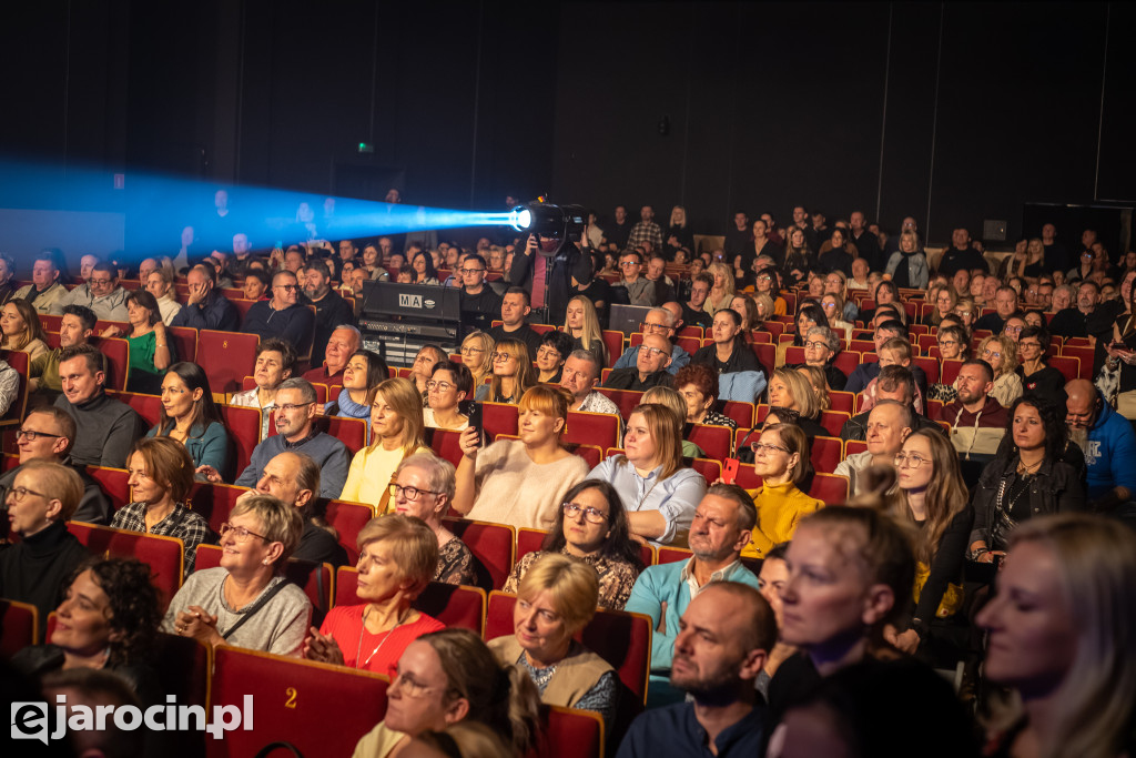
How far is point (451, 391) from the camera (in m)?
4.531
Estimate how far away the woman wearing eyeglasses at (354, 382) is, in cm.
479.7
